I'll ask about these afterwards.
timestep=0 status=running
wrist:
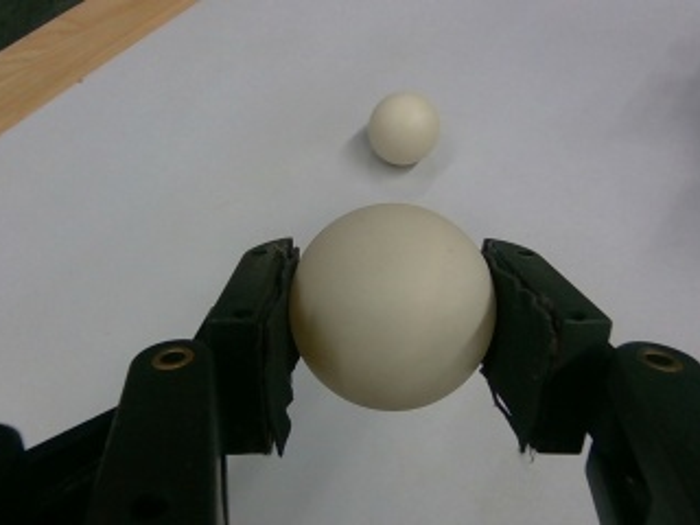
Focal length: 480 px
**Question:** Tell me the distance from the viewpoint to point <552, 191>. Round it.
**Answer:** 28cm

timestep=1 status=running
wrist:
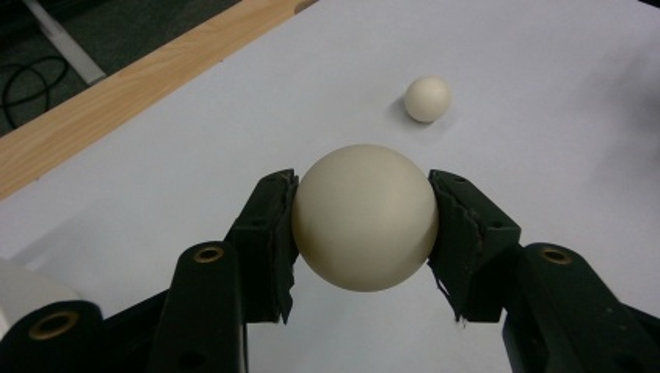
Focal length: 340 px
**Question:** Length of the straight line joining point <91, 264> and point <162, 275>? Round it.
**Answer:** 6cm

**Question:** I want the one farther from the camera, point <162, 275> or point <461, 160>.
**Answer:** point <461, 160>

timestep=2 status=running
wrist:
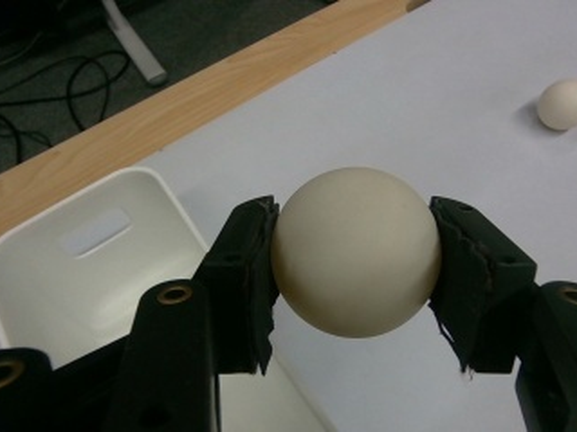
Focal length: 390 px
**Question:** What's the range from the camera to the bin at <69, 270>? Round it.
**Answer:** 25cm

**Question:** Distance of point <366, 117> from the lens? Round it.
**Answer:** 35cm

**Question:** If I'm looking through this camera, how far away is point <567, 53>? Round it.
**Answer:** 36cm

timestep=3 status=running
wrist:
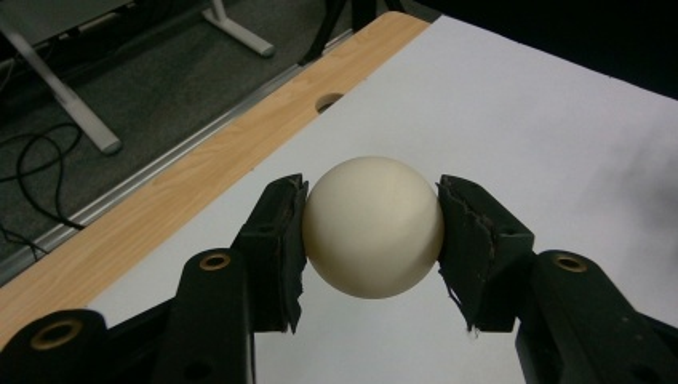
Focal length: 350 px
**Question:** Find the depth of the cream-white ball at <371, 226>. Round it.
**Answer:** 9cm

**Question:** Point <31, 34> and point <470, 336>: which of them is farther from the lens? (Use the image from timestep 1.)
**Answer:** point <31, 34>

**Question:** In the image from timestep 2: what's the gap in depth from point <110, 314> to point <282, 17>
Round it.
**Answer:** 121cm

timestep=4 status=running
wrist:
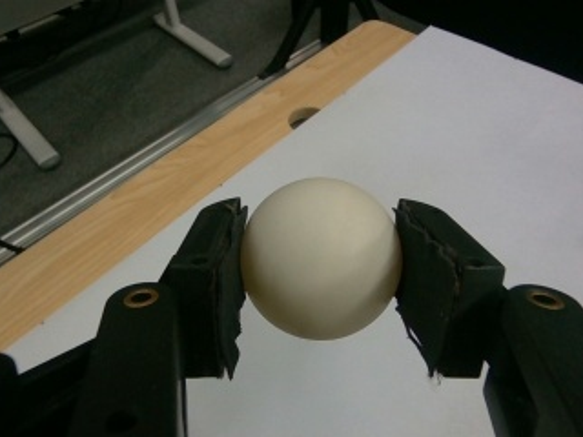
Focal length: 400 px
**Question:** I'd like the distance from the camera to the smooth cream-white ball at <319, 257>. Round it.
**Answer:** 9cm

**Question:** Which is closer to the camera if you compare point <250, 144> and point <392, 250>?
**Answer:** point <392, 250>

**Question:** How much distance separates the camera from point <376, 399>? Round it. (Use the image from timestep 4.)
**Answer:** 29cm

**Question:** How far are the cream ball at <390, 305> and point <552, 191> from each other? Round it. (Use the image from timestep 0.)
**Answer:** 24cm

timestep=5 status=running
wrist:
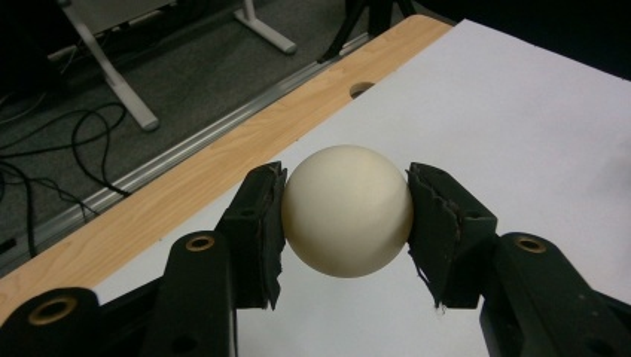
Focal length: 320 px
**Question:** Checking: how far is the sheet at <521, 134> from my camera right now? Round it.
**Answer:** 41cm

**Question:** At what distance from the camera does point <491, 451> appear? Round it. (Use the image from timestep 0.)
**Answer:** 21cm

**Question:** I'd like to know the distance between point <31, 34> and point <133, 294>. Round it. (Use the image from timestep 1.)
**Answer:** 167cm

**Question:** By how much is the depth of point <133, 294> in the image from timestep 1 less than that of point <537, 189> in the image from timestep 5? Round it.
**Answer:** 12cm

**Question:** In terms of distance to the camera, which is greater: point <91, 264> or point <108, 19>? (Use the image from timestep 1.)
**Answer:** point <108, 19>

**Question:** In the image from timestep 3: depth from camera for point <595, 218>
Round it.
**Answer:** 34cm

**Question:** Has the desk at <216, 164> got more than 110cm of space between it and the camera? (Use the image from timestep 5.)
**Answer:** nope

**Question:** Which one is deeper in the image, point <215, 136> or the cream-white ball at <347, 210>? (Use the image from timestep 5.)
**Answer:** point <215, 136>

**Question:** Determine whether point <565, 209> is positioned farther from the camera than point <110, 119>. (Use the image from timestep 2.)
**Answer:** nope

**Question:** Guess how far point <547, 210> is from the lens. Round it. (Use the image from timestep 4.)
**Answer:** 38cm

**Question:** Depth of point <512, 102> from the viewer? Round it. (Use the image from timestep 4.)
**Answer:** 47cm

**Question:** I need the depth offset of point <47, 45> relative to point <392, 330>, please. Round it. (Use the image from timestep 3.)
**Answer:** 124cm

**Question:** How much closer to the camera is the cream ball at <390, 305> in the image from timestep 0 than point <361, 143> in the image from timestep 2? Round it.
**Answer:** 26cm

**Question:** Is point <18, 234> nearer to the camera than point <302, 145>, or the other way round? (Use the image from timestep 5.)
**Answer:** point <302, 145>

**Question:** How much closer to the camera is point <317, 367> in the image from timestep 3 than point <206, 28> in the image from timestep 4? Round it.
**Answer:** 144cm

